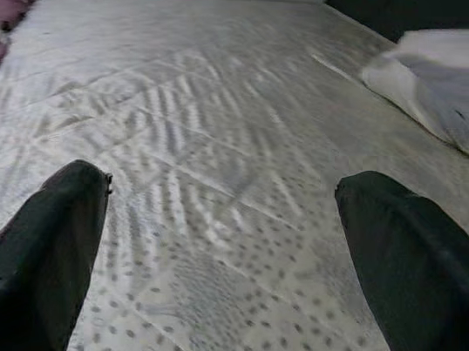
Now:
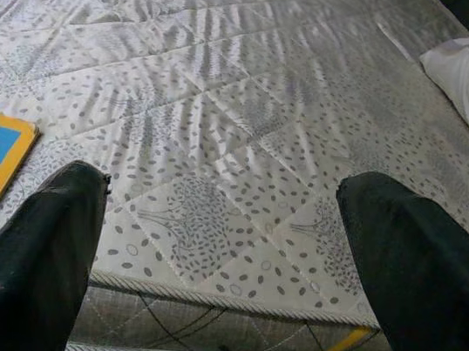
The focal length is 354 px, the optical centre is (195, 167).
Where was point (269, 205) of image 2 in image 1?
[269, 261]
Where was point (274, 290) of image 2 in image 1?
[300, 350]
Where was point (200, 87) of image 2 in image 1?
[171, 163]
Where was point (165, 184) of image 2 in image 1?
[163, 271]
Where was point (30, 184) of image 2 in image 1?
hidden
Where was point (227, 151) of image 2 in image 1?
[214, 219]
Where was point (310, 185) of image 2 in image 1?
[301, 228]
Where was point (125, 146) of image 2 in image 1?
[116, 244]
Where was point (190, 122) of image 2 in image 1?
[171, 201]
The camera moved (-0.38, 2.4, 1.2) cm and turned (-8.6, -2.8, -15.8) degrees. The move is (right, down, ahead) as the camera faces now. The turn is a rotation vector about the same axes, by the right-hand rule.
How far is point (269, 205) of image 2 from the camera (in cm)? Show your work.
Match in image 1: (269, 261)
Lens distortion: small
Corrected for the turn = (269, 261) rotated by (8.6, 2.8, 15.8) degrees = (264, 226)
Parallax in y = 226 − 205 = 21 px
Pixels from centre = 226 − 167 = 59 px
Depth = (focal length × move down − pixels from centre × move ahead) / parallax = (354 × 2.4 − 59 × 1.2) / 21 = (849.6 − 70.8) / 21 = 778.8 / 21 = 37.1 cm
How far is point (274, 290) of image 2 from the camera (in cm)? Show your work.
Match in image 1: (300, 350)
Lens distortion: small
Corrected for the turn = (300, 350) rotated by (8.6, 2.8, 15.8) degrees = (267, 311)
Parallax in y = 311 − 290 = 21 px
Pixels from centre = 311 − 167 = 144 px
Depth = (focal length × move down − pixels from centre × move ahead) / parallax = (354 × 2.4 − 144 × 1.2) / 21 = (849.6 − 172.8) / 21 = 676.8 / 21 = 32.2 cm
